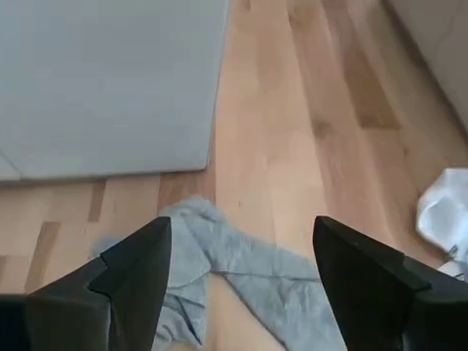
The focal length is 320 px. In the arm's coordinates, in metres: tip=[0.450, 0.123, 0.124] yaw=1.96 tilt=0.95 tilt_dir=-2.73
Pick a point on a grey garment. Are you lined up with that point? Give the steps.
Grey garment: pixel (255, 284)
Where the gripper would land, going straight down: (229, 306)
Offset right in the picture ~ 0.018 m
Offset up in the picture ~ 0.015 m
Picture right, in the arm's axes = (cos(yaw), sin(yaw)) = (cos(1.96), sin(1.96)) = (-0.379, 0.925)
Picture up, in the arm's axes = (-sin(yaw), cos(yaw)) = (-0.925, -0.379)
Move = offset right * picture right + offset up * picture up = 0.018 * (-0.379, 0.925) + 0.015 * (-0.925, -0.379) = (-0.021, 0.011) m
Target = tip + move = (0.450, 0.123) + (-0.021, 0.011) = (0.429, 0.134) m
Distance to move = sqrt((-0.021)**2 + 0.011**2) = 0.024 m
Lined up (within 0.02 m)? 0.024 >= 0.02, so no
